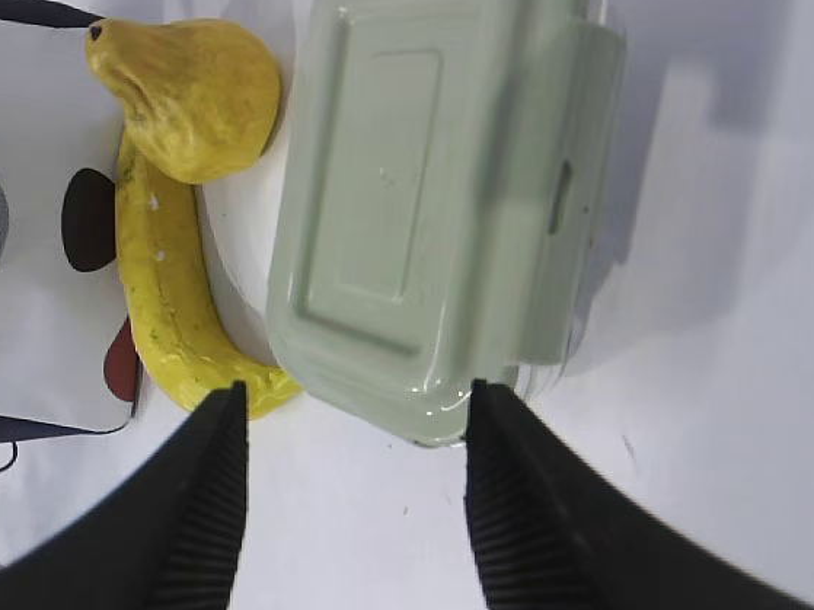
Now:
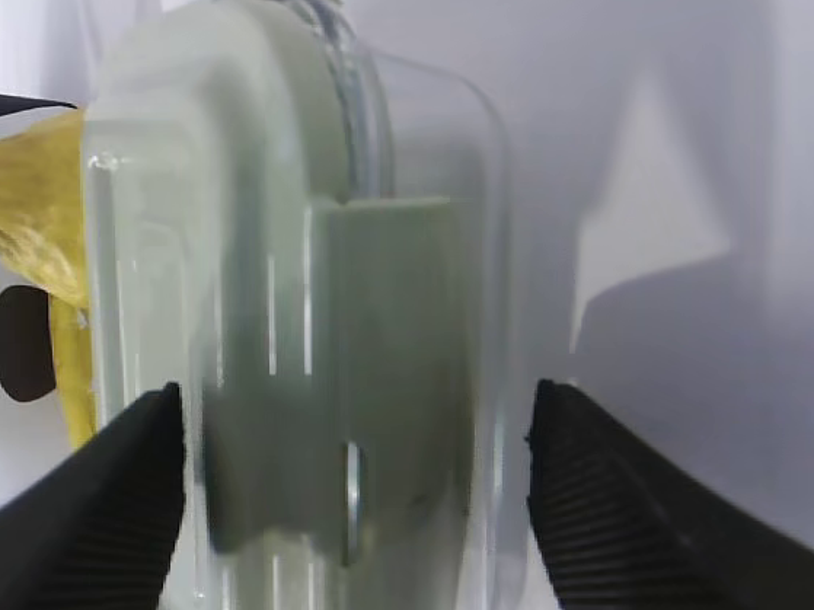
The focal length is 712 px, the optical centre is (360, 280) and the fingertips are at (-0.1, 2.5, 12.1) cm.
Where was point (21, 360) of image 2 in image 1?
[84, 237]
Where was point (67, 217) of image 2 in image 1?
[205, 95]
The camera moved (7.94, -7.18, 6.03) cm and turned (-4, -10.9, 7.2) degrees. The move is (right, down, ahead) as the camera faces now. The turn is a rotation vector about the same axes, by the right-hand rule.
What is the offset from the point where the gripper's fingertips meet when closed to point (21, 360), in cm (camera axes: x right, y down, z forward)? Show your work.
In image 1: (84, 237)
Lens distortion: small
With the camera's turn undone = (84, 237) rotated by (4, 10.9, -7.2) degrees = (224, 216)
Parallax in x = 224 - 21 = 203 px
Pixels from centre = 224 - 360 = -136 px
Depth = (focal length * move right - pixels from centre * move ahead) / parallax = (712 * 7.94 - (-136) * 6.03) / 203 = (5653.28 - (-820.08)) / 203 = 6473.36 / 203 = 31.9 cm
Right of the camera ~ -15.0 cm
Down from the camera ~ 3.5 cm
Offset = (right, down, depth) - fingertips = (-15.0, 3.5, 31.9) - (-0.1, 2.5, 12.1) = (-14.9, 1.0, 19.8) cm
Between the fingers? no
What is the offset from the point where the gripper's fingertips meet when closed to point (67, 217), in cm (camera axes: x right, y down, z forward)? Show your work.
In image 1: (205, 95)
Lens distortion: small
With the camera's turn undone = (205, 95) rotated by (4, 10.9, -7.2) degrees = (316, 59)
Parallax in x = 316 - 67 = 249 px
Pixels from centre = 316 - 360 = -44 px
Depth = (focal length * move right - pixels from centre * move ahead) / parallax = (712 * 7.94 - (-44) * 6.03) / 249 = (5653.28 - (-265.32)) / 249 = 5918.6 / 249 = 23.8 cm
Right of the camera = (x - centre x) * depth / focal length = (67 - 360) * 23.8 / 712 = -9.8 cm
Down from the camera = (y - centre y) * depth / focal length = (217 - 280) * 23.8 / 712 = -2.1 cm
Offset = (right, down, depth) - fingertips = (-9.8, -2.1, 23.8) - (-0.1, 2.5, 12.1) = (-9.7, -4.6, 11.7) cm
Between the fingers? no
